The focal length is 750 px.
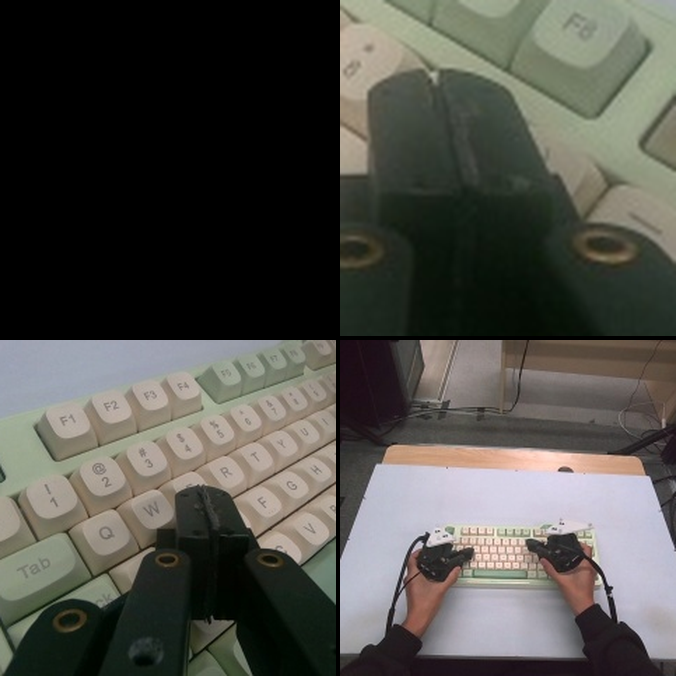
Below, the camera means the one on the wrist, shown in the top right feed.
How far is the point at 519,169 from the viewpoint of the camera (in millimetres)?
76

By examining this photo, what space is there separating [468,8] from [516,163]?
6.7 cm

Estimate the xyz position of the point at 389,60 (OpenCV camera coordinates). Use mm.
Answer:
(-22, -20, 133)

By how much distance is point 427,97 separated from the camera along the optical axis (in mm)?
88

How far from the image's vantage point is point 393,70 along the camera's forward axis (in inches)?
5.19

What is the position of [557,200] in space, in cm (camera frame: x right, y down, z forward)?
(0.5, 0.3, 7.9)

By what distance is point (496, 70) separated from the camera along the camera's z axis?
0.140 meters

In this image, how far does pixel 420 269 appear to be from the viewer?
77 millimetres

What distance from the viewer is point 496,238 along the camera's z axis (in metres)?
0.075

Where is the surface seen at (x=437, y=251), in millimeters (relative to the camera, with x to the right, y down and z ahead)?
(-7, 9, 76)

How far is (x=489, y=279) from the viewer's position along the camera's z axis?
7.7cm

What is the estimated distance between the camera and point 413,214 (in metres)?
0.075

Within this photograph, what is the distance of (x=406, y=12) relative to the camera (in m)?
0.147

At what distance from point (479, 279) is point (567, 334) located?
13mm
